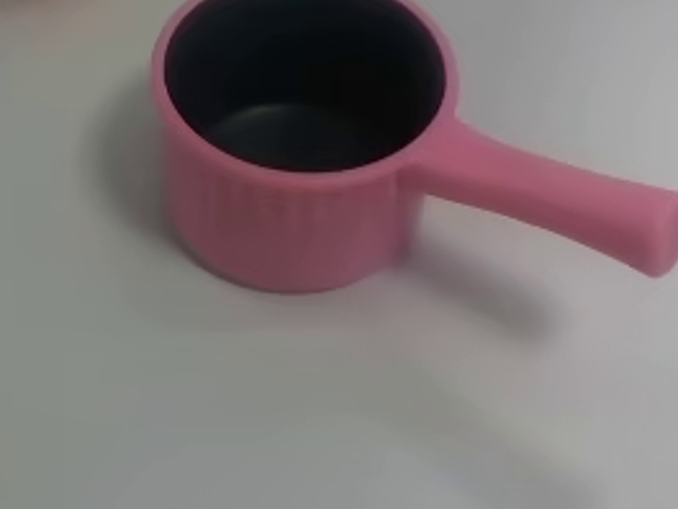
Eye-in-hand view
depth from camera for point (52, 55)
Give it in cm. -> Approximately 52.8 cm.
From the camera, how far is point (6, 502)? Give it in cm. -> Approximately 41.5 cm.
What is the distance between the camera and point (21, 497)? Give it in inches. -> Approximately 16.4 in.
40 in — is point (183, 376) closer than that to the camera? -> Yes.
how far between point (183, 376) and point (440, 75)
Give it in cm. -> Approximately 11.2 cm.
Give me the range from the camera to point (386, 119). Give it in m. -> Approximately 0.489 m.
